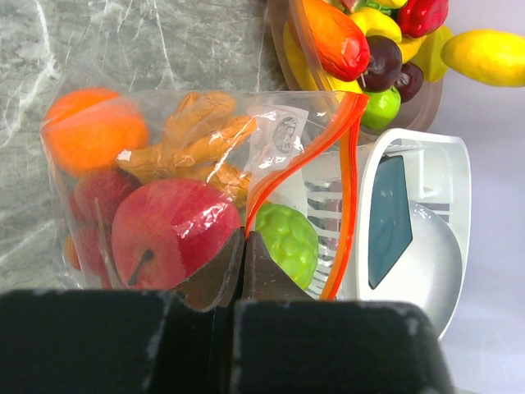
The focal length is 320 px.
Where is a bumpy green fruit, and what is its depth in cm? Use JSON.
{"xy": [290, 238], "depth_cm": 22.4}
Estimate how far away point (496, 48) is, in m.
0.39
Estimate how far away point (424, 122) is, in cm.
55.4
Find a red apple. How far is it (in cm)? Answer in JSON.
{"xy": [174, 223], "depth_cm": 16.8}
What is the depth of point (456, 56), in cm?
42.0
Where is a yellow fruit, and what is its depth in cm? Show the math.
Position in the image: (489, 57)
Edges: (482, 29), (482, 82)
Apparent span = 82 − 29 = 53 px
Real span ≈ 6.4 cm
Depth = focal length × real span ÷ apparent span = 320 × 6.4 ÷ 53 = 38.6 cm
